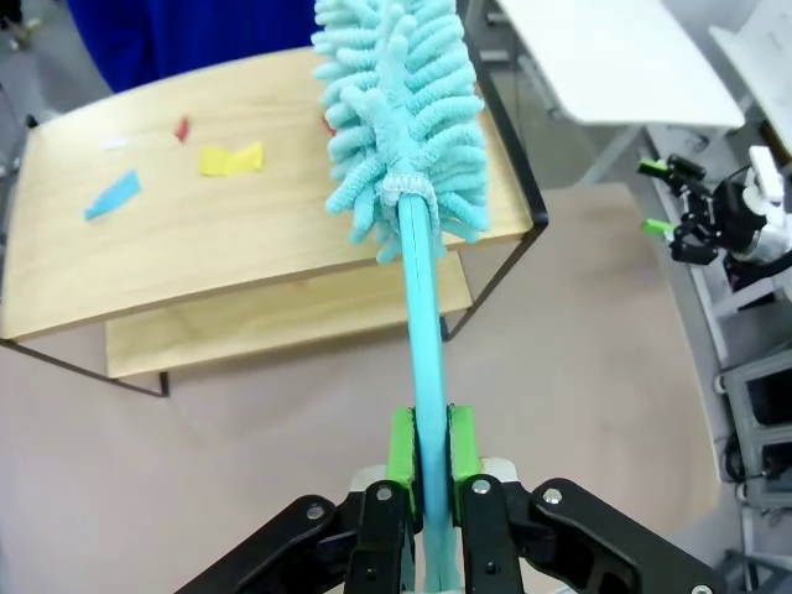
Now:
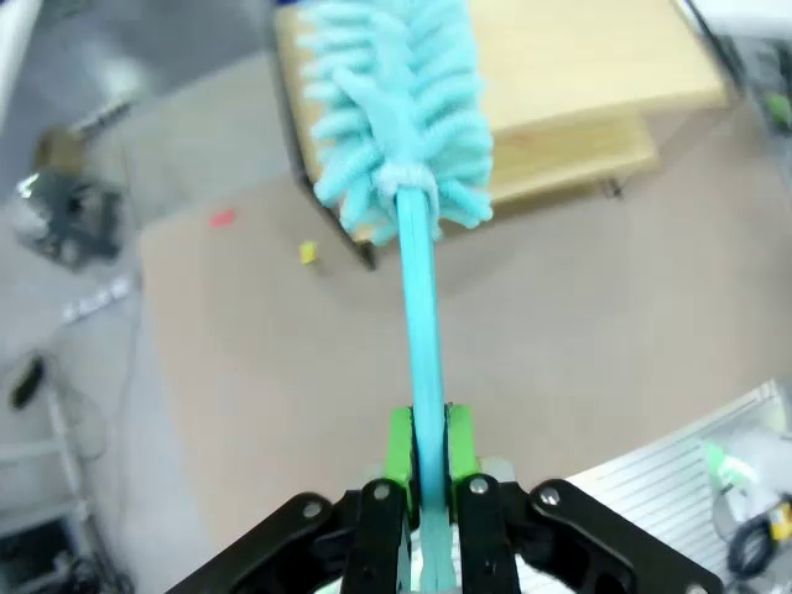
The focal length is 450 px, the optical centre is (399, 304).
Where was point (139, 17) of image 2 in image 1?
[82, 62]
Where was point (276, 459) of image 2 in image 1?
[72, 564]
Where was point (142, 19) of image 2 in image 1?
[84, 64]
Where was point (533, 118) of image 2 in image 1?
[216, 286]
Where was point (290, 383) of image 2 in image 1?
[84, 494]
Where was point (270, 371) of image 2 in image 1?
[68, 479]
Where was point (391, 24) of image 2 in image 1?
moved
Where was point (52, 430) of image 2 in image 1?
out of view
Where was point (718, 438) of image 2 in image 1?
out of view
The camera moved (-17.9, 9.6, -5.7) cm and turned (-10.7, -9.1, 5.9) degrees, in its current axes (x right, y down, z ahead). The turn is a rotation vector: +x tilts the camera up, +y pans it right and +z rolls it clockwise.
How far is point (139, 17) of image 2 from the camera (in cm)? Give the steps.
Same point in image 1: (82, 62)
Lens distortion: too large to triangulate
Depth ~ 187.2 cm
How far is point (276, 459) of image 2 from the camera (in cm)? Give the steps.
Same point in image 1: (72, 564)
Lens distortion: too large to triangulate
Depth ~ 65.6 cm
